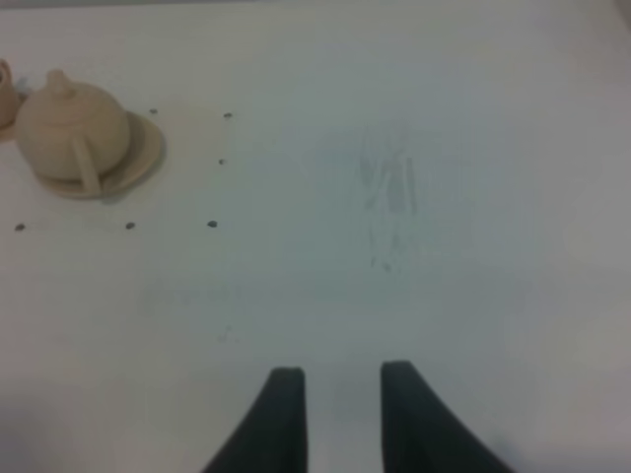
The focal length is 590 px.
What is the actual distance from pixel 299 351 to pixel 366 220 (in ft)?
0.416

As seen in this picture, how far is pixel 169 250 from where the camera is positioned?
0.461 metres

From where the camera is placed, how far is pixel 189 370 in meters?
0.395

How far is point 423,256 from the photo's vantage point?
0.445 metres

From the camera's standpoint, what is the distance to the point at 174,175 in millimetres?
514

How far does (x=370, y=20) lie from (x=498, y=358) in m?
0.422

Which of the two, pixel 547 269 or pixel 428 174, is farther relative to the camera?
pixel 428 174

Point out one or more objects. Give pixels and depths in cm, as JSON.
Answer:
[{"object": "brown teapot", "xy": [72, 133], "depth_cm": 45.9}]

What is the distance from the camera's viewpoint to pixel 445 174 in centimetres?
49.9

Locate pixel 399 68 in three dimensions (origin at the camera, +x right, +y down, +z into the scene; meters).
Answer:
(0.086, -0.172, 0.598)

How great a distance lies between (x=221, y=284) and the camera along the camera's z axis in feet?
1.437

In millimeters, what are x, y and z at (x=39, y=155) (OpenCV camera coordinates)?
(-214, -67, 469)

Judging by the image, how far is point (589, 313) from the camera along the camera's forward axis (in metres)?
0.406

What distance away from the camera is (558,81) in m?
0.570

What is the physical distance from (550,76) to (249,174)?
1.005ft

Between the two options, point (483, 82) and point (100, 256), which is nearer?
point (100, 256)

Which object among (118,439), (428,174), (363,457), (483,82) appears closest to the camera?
(118,439)

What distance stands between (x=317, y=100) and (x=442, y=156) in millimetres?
137
